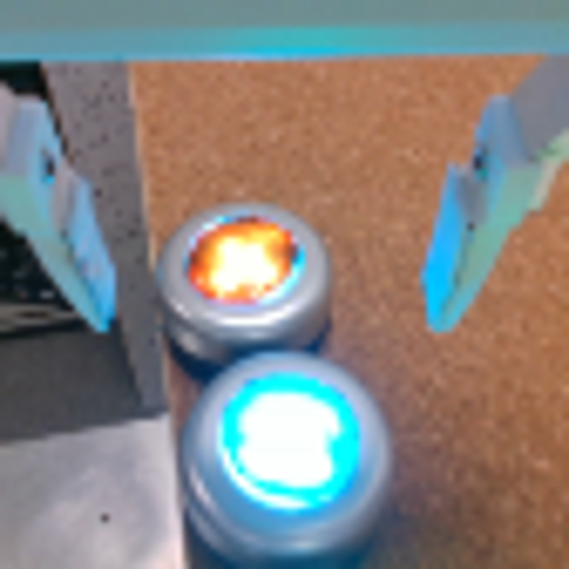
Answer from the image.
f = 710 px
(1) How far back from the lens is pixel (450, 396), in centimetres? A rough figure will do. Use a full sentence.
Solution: The depth of pixel (450, 396) is 28 centimetres.
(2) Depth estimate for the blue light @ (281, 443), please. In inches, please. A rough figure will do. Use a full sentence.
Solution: The depth of the blue light @ (281, 443) is 9 inches.
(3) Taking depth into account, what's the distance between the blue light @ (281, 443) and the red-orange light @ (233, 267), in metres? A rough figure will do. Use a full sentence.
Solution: The distance from the blue light @ (281, 443) to the red-orange light @ (233, 267) is 0.07 metres.
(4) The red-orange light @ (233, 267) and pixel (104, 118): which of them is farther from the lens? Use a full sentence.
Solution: Seen from the camera, of the red-orange light @ (233, 267) and pixel (104, 118) the further one is pixel (104, 118).
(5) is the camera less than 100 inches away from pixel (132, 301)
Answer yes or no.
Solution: Yes
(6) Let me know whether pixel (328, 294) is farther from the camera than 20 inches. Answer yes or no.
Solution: No
